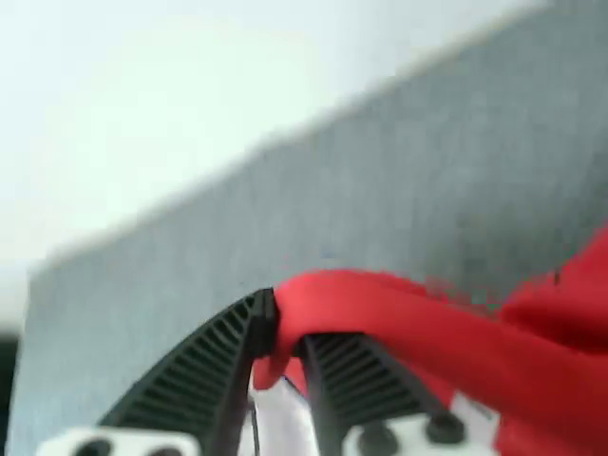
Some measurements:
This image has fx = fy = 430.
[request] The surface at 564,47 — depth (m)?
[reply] 0.386 m, roughly.
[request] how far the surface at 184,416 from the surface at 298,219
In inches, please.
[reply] Roughly 14.0 in.
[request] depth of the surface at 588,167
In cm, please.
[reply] Approximately 33.5 cm.
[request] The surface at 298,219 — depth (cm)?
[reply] Estimated at 43.3 cm.
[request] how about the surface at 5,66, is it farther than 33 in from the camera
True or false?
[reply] false
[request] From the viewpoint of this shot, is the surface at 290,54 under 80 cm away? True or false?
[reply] true
